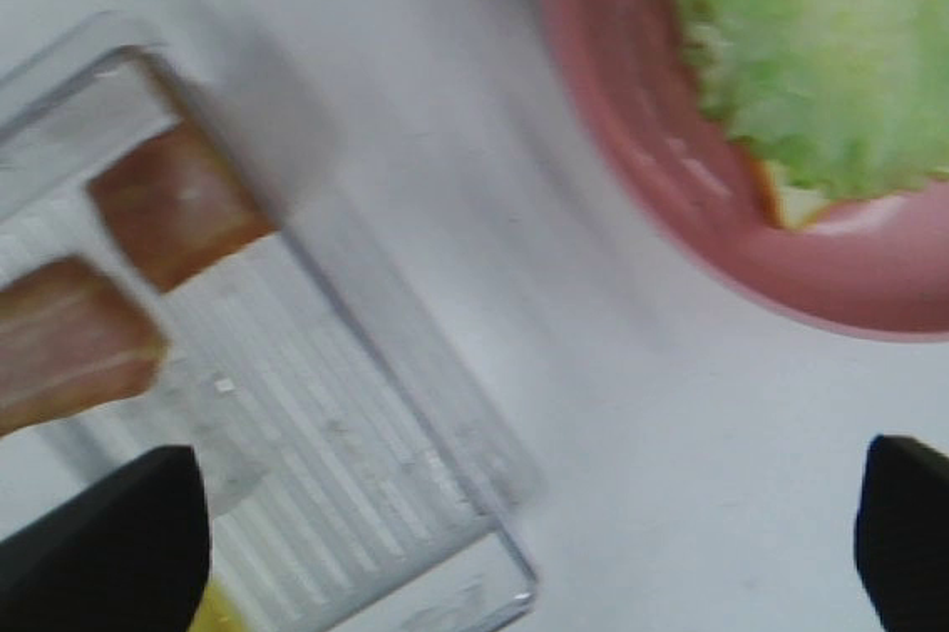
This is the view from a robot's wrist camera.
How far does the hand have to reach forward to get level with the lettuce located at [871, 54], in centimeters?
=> Approx. 14.7 cm
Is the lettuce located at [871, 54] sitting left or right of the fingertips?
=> Right
